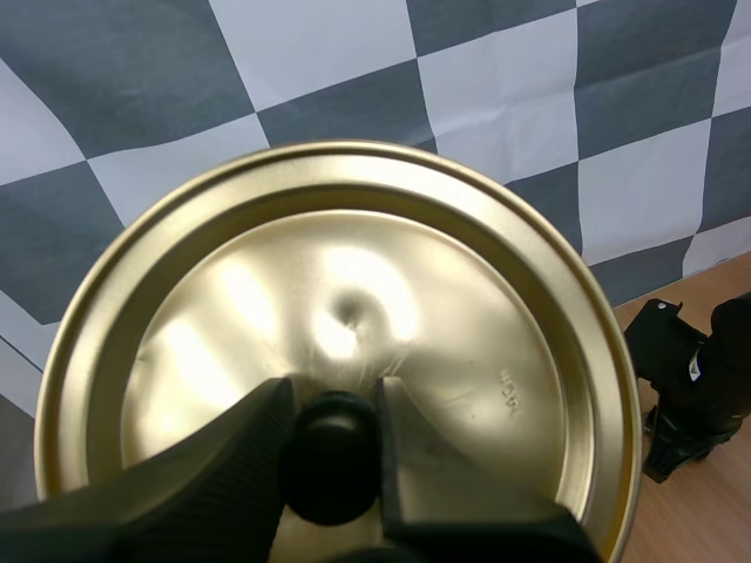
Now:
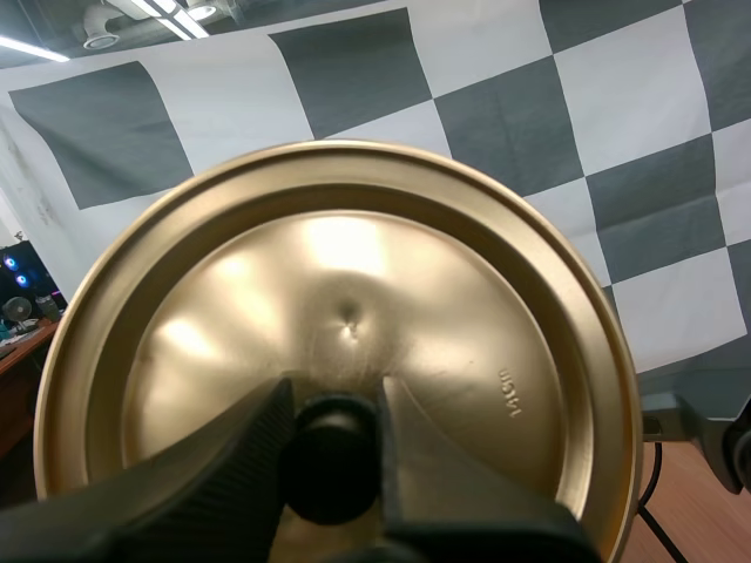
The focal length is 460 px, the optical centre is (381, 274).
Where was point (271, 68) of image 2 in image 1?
out of view
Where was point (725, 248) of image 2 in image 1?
[710, 119]
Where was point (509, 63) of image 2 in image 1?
out of view
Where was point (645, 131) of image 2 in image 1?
out of view
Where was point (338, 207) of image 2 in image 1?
moved
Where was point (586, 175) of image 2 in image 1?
[578, 5]
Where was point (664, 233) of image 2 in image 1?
[651, 97]
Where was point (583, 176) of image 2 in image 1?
[575, 7]
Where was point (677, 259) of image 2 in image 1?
[656, 131]
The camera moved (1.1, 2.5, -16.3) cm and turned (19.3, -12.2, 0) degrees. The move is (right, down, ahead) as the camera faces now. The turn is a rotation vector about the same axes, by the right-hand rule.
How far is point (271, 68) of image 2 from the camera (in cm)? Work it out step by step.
In image 1: out of view, so can't triangulate
Depth by eye ≈ 55.7 cm
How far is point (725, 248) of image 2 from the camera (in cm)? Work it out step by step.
In image 1: (710, 119)
Lens distortion: small
Without the rotation = (710, 119) rotated by (-19.3, 12.2, 0) degrees = (859, 266)
Parallax in x = 859 - 725 = 134 px
Pixels from centre = 859 - 381 = 478 px
Depth = (focal length * move right - pixels from centre * move ahead) / parallax = (460 * 1.1 - 478 * (-16.3)) / 134 = (506 - (-7791.4)) / 134 = 8297.4 / 134 = 61.9 cm
